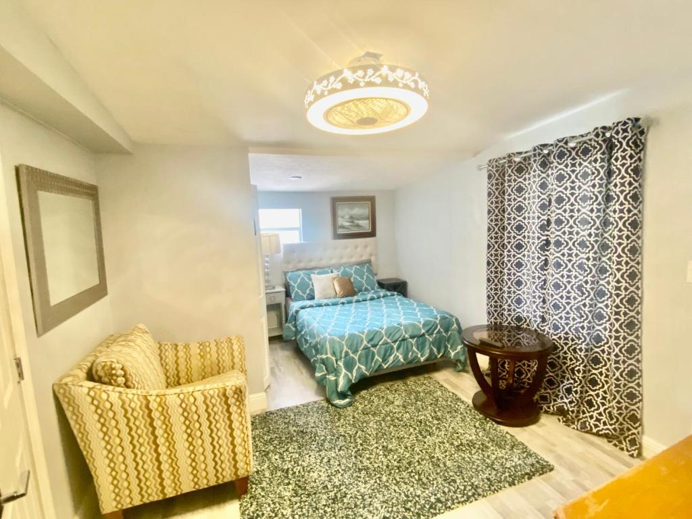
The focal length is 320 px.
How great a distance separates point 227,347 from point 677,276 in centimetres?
285

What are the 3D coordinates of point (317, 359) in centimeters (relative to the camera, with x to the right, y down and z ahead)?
(-25, 88, 278)

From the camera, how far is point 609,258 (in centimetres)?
200

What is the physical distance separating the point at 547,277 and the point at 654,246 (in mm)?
641

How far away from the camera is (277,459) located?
2.08 metres

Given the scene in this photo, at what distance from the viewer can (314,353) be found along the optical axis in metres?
2.93

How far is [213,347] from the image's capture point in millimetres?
2326

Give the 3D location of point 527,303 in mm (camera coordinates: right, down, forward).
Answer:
(1488, 358, 2611)

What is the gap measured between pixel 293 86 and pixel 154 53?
0.60 m

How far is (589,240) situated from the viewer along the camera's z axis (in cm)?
209

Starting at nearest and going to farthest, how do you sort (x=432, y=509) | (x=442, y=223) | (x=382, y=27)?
1. (x=382, y=27)
2. (x=432, y=509)
3. (x=442, y=223)

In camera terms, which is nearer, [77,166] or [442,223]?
[77,166]

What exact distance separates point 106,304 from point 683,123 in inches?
147

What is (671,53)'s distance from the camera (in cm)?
146

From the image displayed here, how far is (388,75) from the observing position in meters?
1.15

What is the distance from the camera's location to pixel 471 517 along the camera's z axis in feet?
5.31

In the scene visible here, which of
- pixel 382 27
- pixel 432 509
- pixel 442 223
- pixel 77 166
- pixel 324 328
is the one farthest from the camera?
pixel 442 223

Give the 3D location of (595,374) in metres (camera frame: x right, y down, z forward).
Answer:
(1.66, 0.77, 2.12)

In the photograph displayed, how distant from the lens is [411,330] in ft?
9.75

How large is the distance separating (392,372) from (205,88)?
2840 millimetres

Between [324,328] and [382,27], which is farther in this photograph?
[324,328]

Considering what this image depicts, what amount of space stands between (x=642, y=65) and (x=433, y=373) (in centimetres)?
272

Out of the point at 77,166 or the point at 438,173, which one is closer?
the point at 77,166
